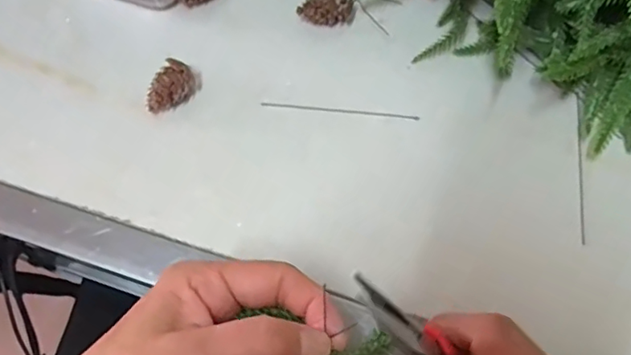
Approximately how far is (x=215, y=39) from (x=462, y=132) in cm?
17.4

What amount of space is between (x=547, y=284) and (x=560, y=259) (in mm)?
17

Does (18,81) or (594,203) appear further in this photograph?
(18,81)

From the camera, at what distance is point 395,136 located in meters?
0.36

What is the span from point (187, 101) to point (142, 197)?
0.07 meters

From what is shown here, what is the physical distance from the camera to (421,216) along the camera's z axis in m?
0.34

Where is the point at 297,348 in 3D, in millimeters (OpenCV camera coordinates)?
(-7, 65, 212)

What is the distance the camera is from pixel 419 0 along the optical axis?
387 mm

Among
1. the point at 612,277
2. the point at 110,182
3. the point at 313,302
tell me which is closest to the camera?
the point at 313,302

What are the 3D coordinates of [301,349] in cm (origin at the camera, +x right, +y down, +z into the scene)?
(-0.6, 6.6, 21.3)

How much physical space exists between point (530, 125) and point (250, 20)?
0.646 ft

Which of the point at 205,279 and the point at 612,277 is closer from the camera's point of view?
the point at 205,279

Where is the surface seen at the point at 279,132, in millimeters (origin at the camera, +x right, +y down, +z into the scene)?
(-23, -28, 358)

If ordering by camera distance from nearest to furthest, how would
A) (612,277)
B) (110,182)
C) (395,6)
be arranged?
(612,277), (110,182), (395,6)

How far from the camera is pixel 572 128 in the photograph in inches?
13.91

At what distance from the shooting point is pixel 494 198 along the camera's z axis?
341 millimetres

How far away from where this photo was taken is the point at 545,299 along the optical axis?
318 millimetres

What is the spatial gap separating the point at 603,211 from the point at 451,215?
0.09 meters

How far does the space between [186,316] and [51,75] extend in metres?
0.23

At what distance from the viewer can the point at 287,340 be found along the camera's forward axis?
211 millimetres

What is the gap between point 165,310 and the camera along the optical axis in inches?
8.84

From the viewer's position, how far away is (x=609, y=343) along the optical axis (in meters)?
0.31
